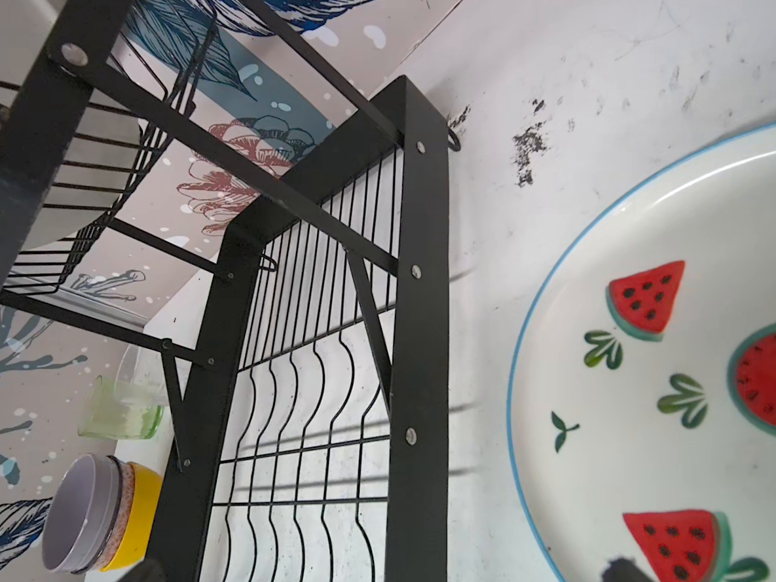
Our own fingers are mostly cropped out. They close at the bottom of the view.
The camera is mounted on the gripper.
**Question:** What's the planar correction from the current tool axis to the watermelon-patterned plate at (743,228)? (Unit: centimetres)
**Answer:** 15.5 centimetres to the right; 3.9 centimetres up.

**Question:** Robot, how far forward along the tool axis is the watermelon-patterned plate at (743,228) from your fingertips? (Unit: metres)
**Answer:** Around 0.122 metres.

